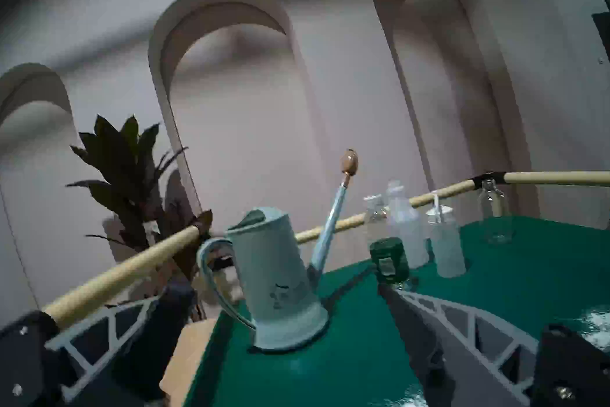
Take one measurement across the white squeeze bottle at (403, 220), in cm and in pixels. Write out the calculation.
Physical span ≈ 19.3 cm
Edge pixels: (391, 180), (418, 267)
Apparent span = sqrt((418 - 391)^2 + (267 - 180)^2) = 91 px
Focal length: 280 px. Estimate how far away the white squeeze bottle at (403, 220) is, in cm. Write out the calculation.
Depth = focal length * physical span / apparent span = 280 * 19.3 / 91 = 59.4 cm
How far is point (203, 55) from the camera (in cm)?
158.7
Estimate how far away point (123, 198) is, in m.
1.220
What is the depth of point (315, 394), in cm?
32.8
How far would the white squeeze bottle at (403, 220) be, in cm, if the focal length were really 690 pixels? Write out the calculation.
Depth = focal length * physical span / apparent span = 690 * 19.3 / 91 = 146.3 cm
